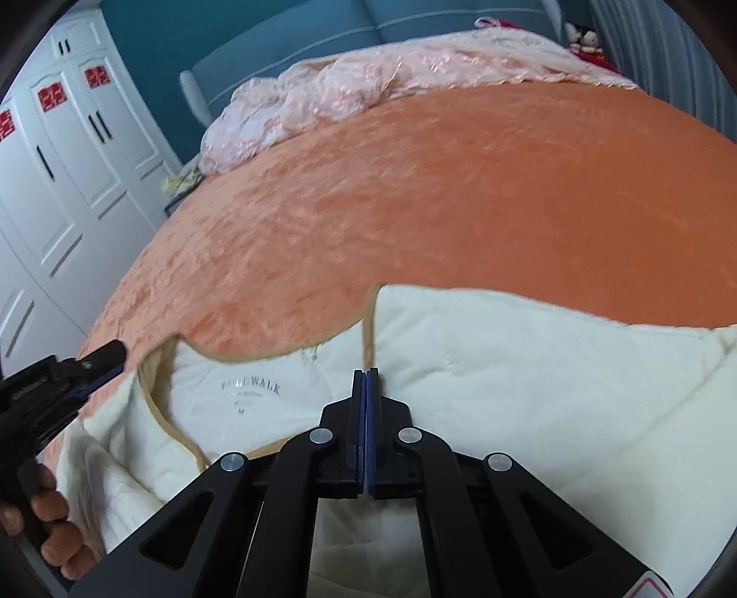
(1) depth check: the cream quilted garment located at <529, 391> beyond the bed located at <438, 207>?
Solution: no
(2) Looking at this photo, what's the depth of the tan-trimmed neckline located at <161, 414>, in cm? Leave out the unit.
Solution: 14.9
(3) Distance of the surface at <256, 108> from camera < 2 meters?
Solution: yes
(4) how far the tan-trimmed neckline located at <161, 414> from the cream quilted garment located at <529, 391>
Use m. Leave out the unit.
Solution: 0.216
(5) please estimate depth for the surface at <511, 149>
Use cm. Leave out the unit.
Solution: 24.4
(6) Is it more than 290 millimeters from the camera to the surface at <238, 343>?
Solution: no
